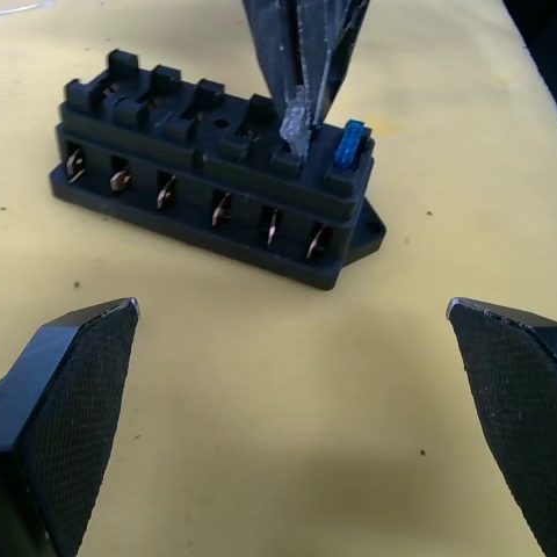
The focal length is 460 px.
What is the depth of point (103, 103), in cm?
13.6
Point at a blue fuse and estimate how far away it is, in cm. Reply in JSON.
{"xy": [346, 151], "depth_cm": 12.0}
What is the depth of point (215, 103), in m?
0.140
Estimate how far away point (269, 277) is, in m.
0.139
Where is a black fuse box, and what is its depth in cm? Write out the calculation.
Location: (181, 159)
Edge pixels: (61, 121), (378, 217)
Span in pixels = sqrt((378 - 61)^2 + (217 - 121)^2) = 331 px
True span: about 10.3 cm
Depth = focal length * true span / span in pixels = 460 * 10.3 / 331 = 14.3 cm
